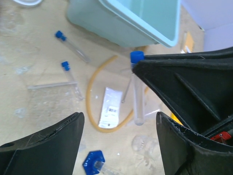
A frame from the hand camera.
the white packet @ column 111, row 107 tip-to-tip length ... 10 centimetres.
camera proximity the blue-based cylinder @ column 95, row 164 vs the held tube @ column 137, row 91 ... The held tube.
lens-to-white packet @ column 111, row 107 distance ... 39 centimetres.
